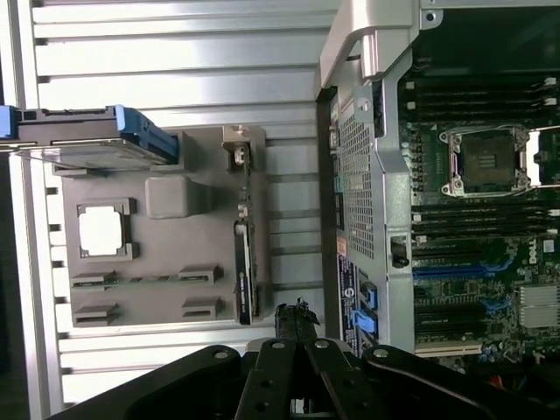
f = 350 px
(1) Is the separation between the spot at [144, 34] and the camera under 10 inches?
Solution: No
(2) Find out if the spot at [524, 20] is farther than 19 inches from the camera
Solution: No
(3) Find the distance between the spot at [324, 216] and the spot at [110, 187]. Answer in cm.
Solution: 22.8
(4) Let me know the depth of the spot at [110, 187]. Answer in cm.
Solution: 36.3
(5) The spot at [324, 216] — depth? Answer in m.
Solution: 0.363
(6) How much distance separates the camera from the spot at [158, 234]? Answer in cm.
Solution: 37.0
